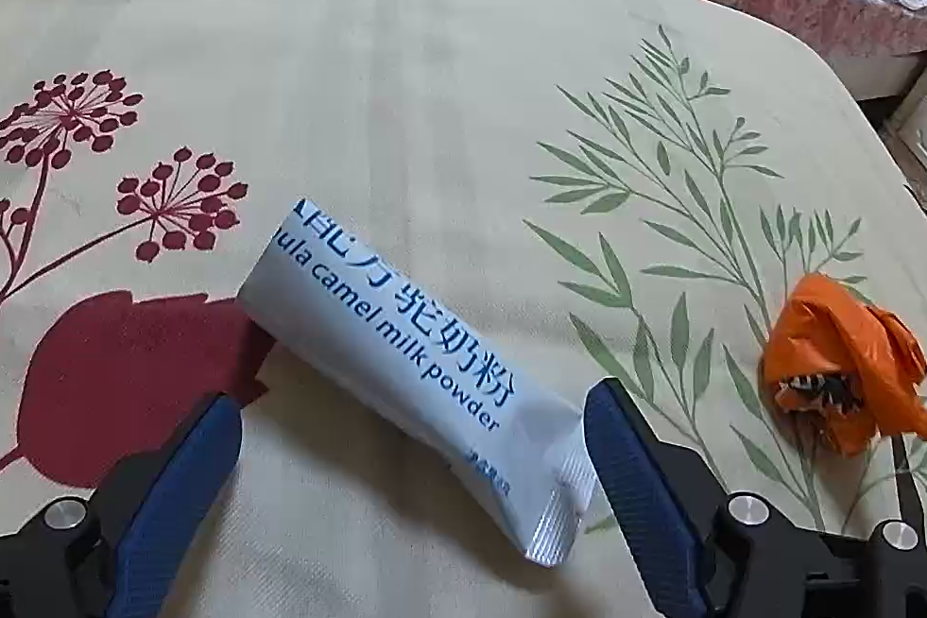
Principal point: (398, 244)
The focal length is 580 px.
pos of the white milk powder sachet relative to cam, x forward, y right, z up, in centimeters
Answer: (11.4, 0.1, -2.2)
